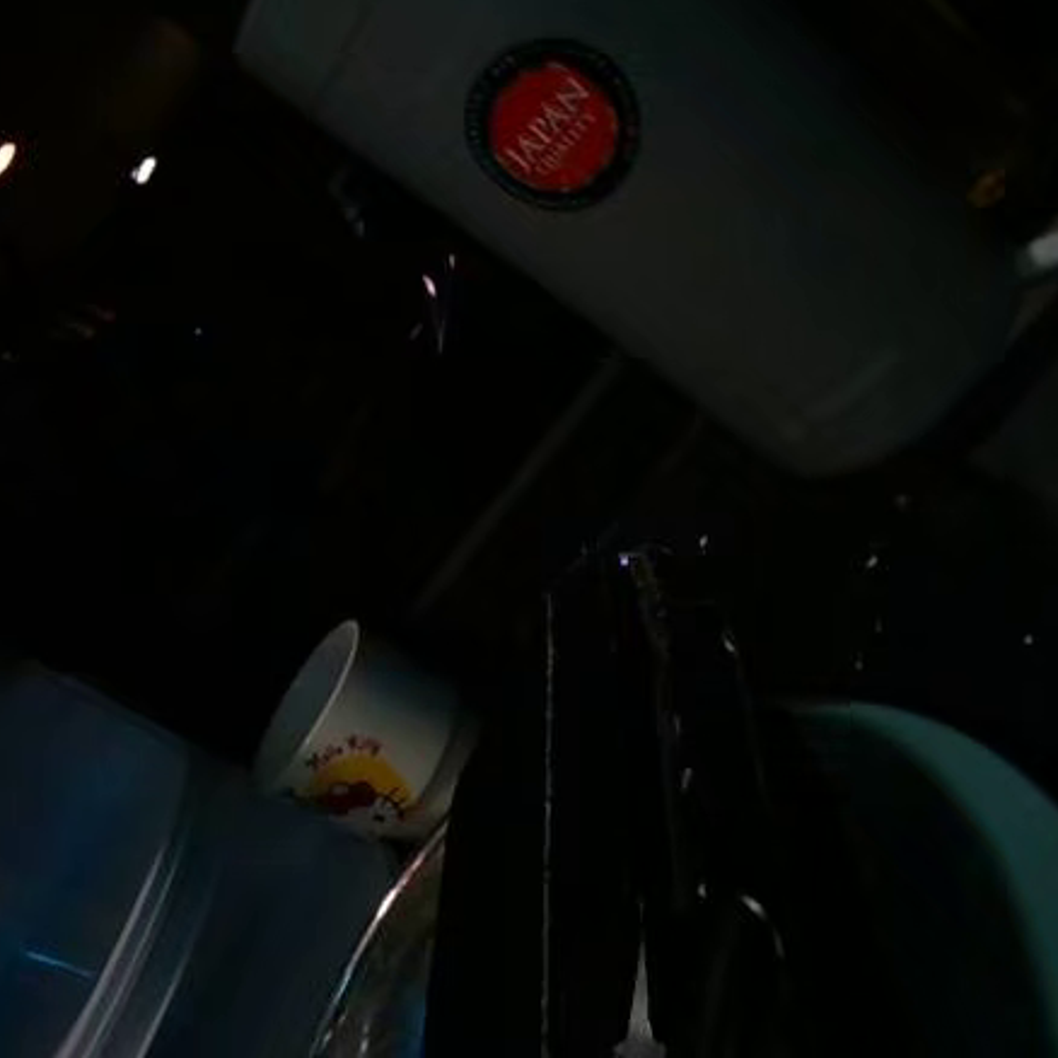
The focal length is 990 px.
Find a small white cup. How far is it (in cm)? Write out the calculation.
Pixel: (361, 733)
Endpoints: (335, 818), (403, 658)
Size in the image = √((403 - 335)² + (818 - 658)²) = 174 px
Real size ≈ 7.6 cm
Distance = focal length × real size / size in the image = 990 × 7.6 / 174 = 43.2 cm
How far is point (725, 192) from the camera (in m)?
0.312
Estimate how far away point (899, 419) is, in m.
0.352
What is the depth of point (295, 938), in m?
0.412
